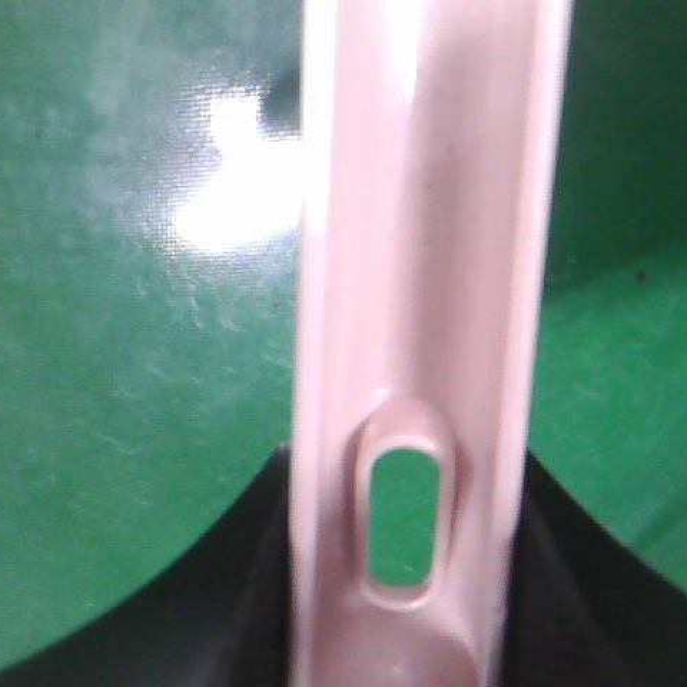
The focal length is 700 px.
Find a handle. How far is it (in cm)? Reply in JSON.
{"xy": [434, 96], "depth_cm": 11.6}
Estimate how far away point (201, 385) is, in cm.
19.5
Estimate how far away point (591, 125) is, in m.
0.16
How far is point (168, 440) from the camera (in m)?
0.21
